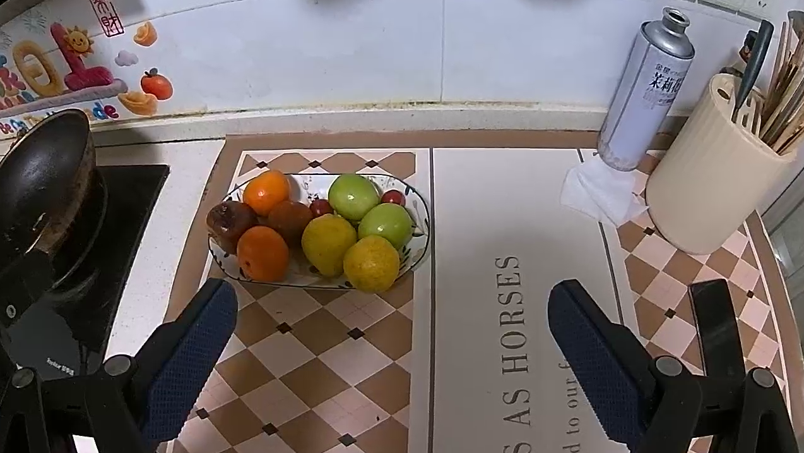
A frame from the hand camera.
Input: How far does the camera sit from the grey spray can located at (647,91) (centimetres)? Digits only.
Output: 40.4
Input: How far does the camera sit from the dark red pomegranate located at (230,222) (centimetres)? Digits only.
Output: 42.1
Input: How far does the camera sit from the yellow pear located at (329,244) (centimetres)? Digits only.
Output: 40.6
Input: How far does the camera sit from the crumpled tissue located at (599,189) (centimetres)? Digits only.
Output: 47.8
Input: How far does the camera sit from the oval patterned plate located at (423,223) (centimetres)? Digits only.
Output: 45.8
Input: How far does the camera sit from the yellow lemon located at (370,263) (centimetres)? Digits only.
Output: 37.4
